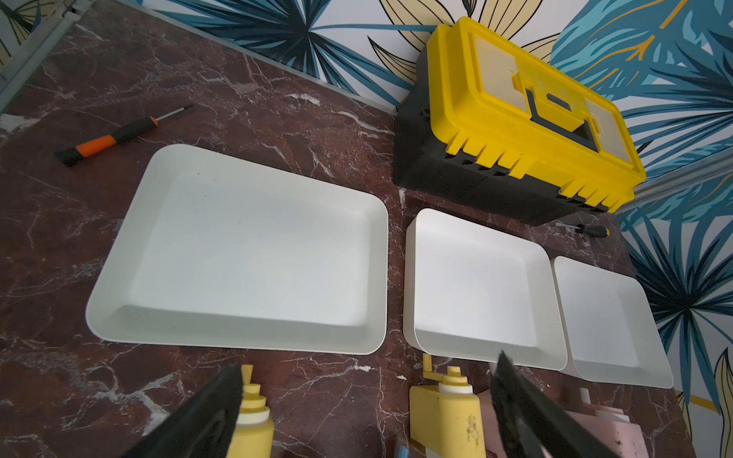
From the wrist camera view, is the screwdriver at column 70, row 156 on the gripper's left side? Write 1 for yes and 0 for no.
1
How far does the screwdriver at column 70, row 156 lie from the point of view of this shot?
Around 26.1 centimeters.
What's the distance from the claw tips to the toolbox at column 510, row 140?
I estimate 30.8 centimeters.
Up or down from the gripper's aim in the wrist cam: how far to the screwdriver at column 70, row 156?
Around 3.2 centimeters up, I think.
